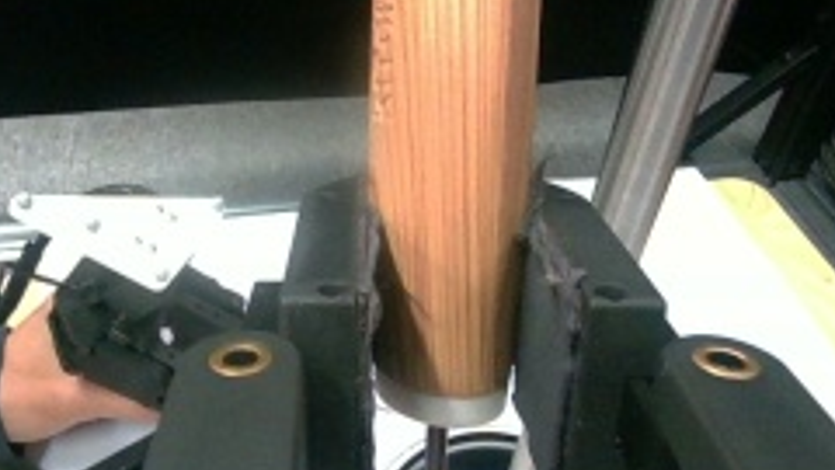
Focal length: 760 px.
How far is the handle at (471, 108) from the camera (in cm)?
9.8
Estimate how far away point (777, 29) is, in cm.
147.7
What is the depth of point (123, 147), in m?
1.549
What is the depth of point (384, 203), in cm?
10.0
